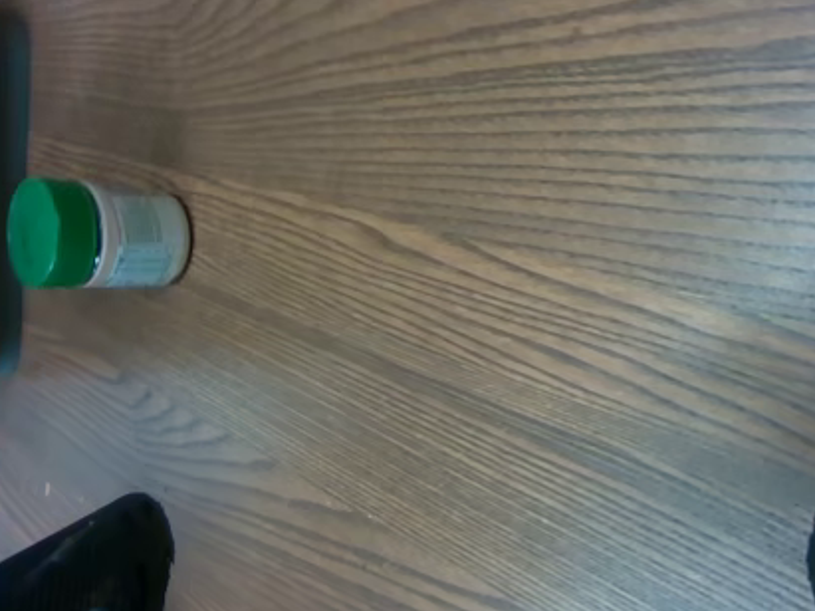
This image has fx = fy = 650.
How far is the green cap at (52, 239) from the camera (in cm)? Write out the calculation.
True size: about 6.1 cm
Edge pixels: (52, 181), (52, 286)
Apparent size = 286 - 181 = 105 px
Distance from the camera = focal length * true size / apparent size = 650 * 6.1 / 105 = 37.8 cm
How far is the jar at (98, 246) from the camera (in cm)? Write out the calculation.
True size: about 6.2 cm
Edge pixels: (98, 185), (98, 286)
Apparent size = 286 - 185 = 101 px
Distance from the camera = focal length * true size / apparent size = 650 * 6.2 / 101 = 39.9 cm
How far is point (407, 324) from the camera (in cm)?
33.7
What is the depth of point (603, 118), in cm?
27.6
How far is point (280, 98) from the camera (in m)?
0.386
